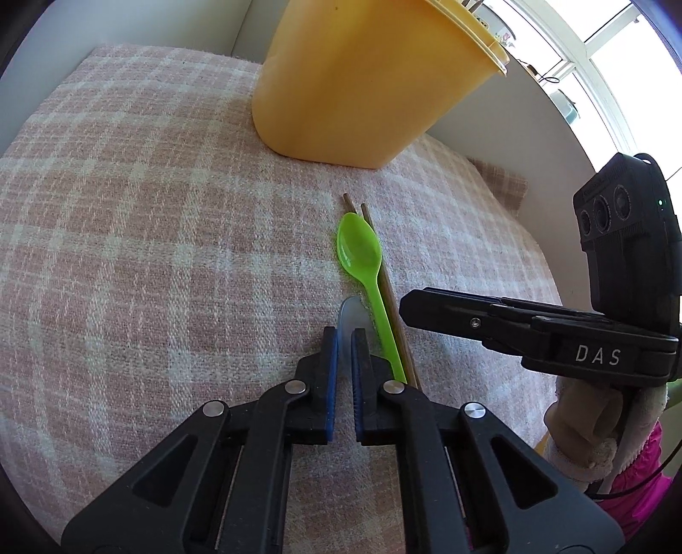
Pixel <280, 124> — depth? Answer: ~140 mm
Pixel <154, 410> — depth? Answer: ~72 mm
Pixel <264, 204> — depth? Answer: ~139 mm
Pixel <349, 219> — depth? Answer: ~151 mm
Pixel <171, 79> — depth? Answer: ~140 mm
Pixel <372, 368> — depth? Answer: ~89 mm
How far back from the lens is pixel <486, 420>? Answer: ~57 mm
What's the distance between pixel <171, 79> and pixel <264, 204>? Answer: ~157 mm
